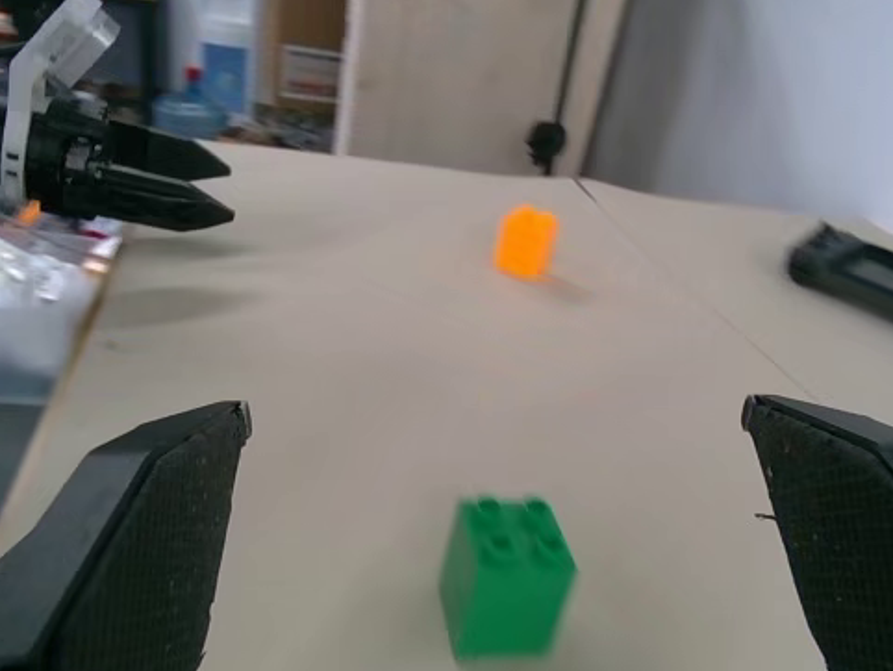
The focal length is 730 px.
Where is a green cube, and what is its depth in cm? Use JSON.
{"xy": [508, 579], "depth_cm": 21.2}
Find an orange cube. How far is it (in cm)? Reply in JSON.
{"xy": [523, 238], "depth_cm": 50.1}
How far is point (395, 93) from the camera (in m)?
1.129
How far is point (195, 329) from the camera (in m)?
0.364
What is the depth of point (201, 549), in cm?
8.4
